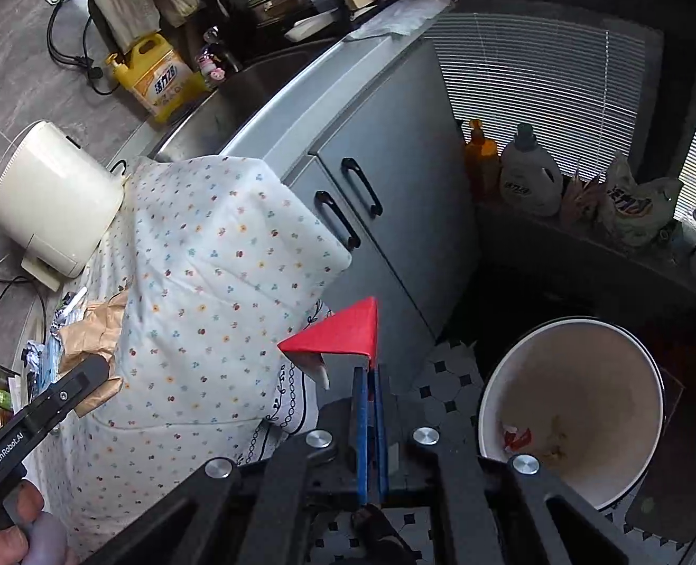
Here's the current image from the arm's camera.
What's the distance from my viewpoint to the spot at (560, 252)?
The spot at (560, 252) sits about 74.3 centimetres away.
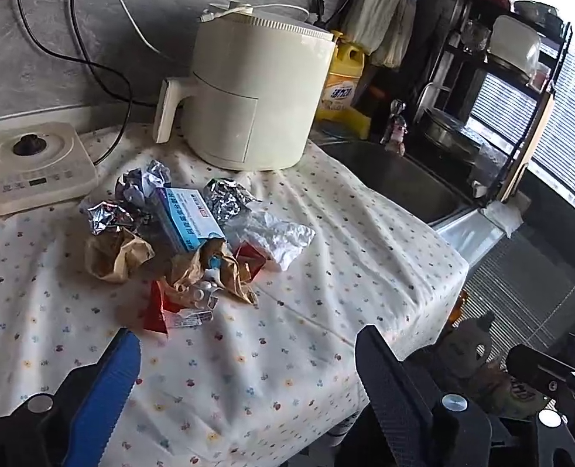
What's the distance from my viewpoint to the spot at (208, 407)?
The spot at (208, 407) sits about 27.3 centimetres away.
